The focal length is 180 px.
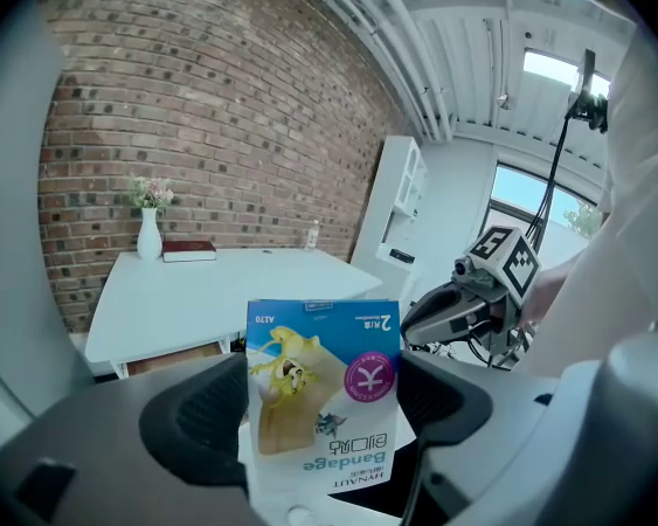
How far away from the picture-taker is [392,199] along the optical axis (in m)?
1.615

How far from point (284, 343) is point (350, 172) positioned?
166.5cm

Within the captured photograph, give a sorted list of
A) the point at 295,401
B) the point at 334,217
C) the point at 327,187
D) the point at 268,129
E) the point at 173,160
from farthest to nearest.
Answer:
the point at 334,217
the point at 327,187
the point at 268,129
the point at 173,160
the point at 295,401

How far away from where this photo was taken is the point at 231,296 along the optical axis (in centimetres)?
54.2

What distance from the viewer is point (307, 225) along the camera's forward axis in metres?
1.362

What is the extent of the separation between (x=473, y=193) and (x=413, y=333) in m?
3.061

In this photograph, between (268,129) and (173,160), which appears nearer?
(173,160)

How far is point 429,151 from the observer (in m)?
2.410

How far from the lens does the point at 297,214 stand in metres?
1.244

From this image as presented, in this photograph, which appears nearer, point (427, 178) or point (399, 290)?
point (399, 290)

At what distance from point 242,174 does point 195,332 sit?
831 mm

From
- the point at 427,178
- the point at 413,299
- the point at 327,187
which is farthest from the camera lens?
the point at 413,299

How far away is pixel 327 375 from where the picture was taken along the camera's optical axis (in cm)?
7.5

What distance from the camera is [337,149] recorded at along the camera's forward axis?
126.7cm

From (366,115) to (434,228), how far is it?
6.232 ft

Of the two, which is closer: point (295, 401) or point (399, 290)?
point (295, 401)

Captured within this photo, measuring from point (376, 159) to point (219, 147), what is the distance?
61.30 inches

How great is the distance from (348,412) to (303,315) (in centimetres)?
5.6

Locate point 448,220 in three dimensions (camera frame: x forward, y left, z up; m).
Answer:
(2.373, -1.813, 0.659)

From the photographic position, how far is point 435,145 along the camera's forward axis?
2.345 m

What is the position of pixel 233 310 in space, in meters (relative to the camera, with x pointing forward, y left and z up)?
(0.482, 0.290, -0.143)

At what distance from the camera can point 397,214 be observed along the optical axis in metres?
2.338

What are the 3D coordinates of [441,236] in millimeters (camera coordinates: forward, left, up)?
(2442, -1718, 412)
